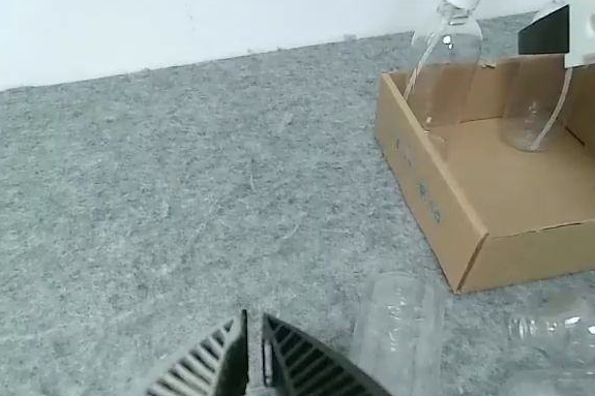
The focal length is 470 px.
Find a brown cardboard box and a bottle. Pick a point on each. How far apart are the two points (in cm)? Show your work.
Brown cardboard box: at (505, 215), depth ≈ 36.3 cm
Bottle: at (535, 114), depth ≈ 39.7 cm
Gap in the image plane ≈ 9.7 cm
Depth gap = 39.7 − 36.3 = 3.4 cm
Straight-line distance = √(gap in the image plane² + depth gap²) = √(9.7² + 3.4²) = 10.3 cm
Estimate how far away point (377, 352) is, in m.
0.266
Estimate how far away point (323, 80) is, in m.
0.472
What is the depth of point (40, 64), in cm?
48.5
